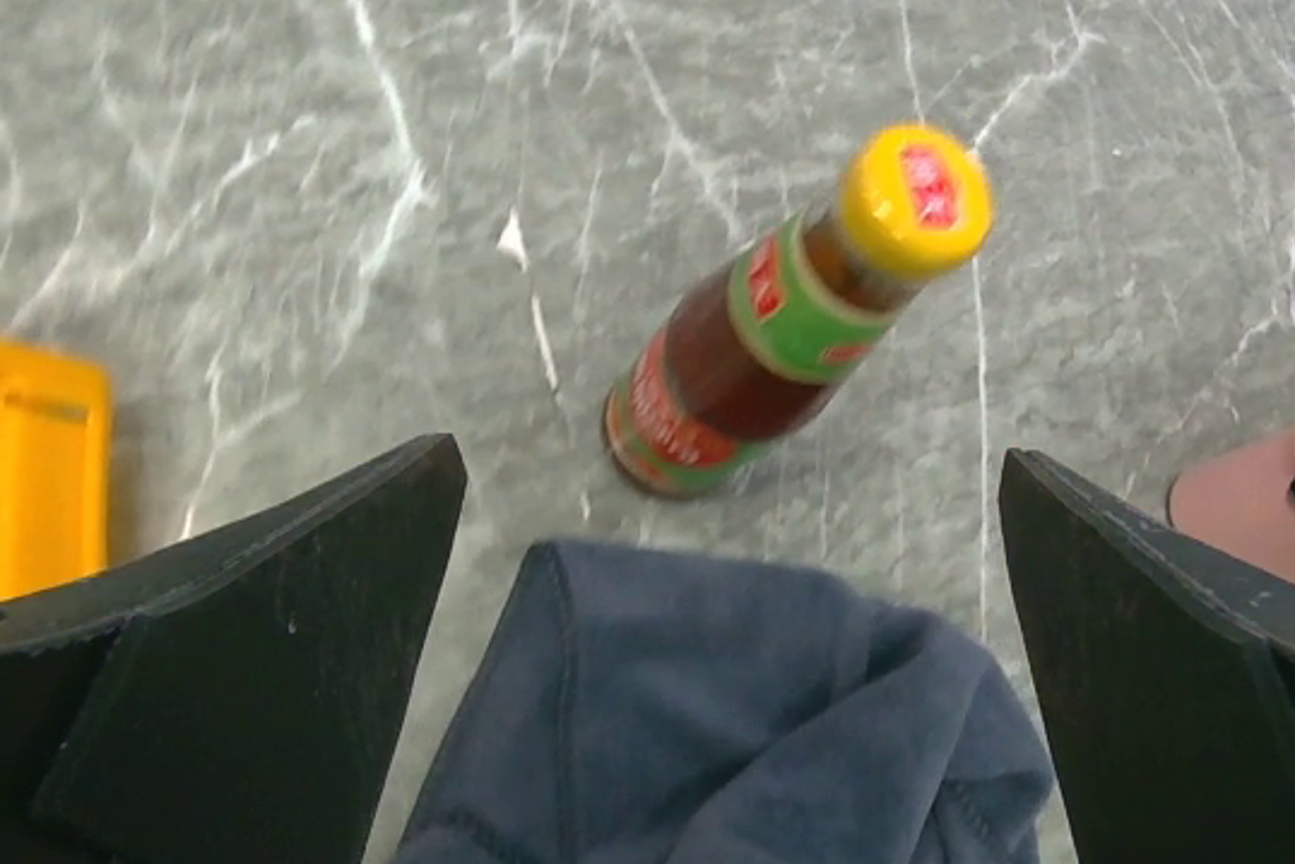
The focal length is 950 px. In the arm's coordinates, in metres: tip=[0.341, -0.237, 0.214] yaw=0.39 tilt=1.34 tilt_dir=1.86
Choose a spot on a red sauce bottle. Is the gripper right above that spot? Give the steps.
Red sauce bottle: pixel (766, 335)
Going straight down, the gripper lands at: (523, 627)
Error right in the picture ≈ 0.030 m
Error up in the picture ≈ 0.055 m
Picture right, in the arm's axes = (cos(yaw), sin(yaw)) = (cos(0.39), sin(0.39)) = (0.925, 0.380)
Picture up, in the arm's axes = (-sin(yaw), cos(yaw)) = (-0.380, 0.925)
Move = error right × picture right + error up × picture up = 0.030 × (0.925, 0.380) + 0.055 × (-0.380, 0.925) = (0.007, 0.062) m
New position = tip + move = (0.341, -0.237) + (0.007, 0.062) = (0.348, -0.175) m
Distance to move = √(0.007² + 0.062²) = 0.062 m
Lined up (within 0.02 m)? 0.062 ≥ 0.02, so no
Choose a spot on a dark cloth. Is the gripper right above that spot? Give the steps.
Dark cloth: pixel (692, 742)
Going straight down, the gripper lands at: (523, 627)
Error right in the picture ≈ 0.060 m
Error up in the picture ≈ -0.033 m
Picture right, in the arm's axes = (cos(yaw), sin(yaw)) = (cos(0.39), sin(0.39)) = (0.925, 0.380)
Picture up, in the arm's axes = (-sin(yaw), cos(yaw)) = (-0.380, 0.925)
Move = error right × picture right + error up × picture up = 0.060 × (0.925, 0.380) + (-0.033) × (-0.380, 0.925) = (0.068, -0.008) m
New position = tip + move = (0.341, -0.237) + (0.068, -0.008) = (0.409, -0.245) m
Distance to move = √(0.068² + (-0.008)²) = 0.068 m
Lined up (within 0.02 m)? 0.068 ≥ 0.02, so no
